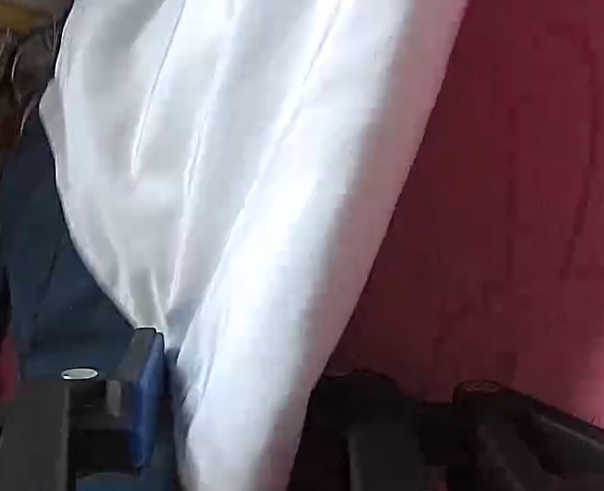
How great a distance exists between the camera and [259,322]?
0.100 metres

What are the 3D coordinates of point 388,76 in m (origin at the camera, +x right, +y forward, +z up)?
(0.012, 0.091, 0.023)

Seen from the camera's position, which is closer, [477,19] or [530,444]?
[530,444]

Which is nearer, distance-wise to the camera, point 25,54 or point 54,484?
point 54,484

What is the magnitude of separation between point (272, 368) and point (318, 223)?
0.074 ft

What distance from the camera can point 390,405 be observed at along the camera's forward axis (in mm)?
97

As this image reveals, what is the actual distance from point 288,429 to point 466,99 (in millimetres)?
76

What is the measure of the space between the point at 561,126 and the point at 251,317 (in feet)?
0.209

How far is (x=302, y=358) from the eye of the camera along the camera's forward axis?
0.323 feet

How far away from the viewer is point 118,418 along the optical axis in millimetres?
94

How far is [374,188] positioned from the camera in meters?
0.095

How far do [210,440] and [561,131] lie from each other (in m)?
0.080

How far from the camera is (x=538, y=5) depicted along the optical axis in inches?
4.80

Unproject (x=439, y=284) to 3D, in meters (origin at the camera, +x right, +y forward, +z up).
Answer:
(0.027, 0.129, -0.008)

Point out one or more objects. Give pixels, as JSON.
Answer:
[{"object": "white garment", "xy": [290, 7]}]

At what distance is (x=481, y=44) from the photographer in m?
0.133

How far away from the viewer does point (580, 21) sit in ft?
0.371
